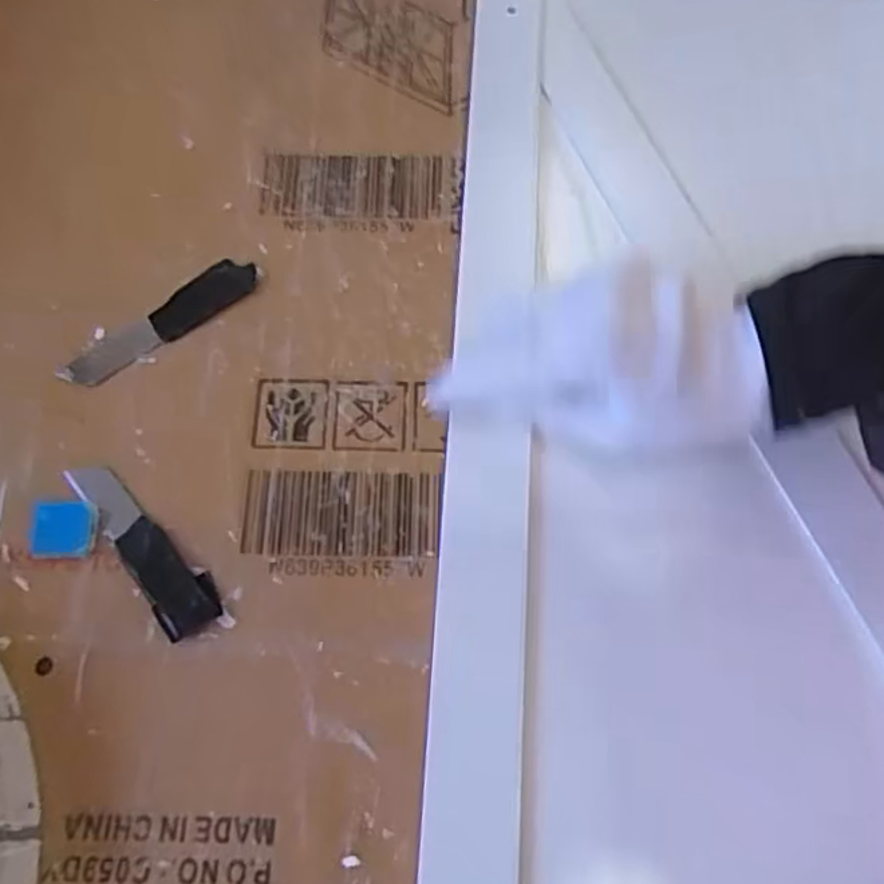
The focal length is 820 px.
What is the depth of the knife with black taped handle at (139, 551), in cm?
38.2
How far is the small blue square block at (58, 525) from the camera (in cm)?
38.2
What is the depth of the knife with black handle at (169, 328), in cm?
42.9
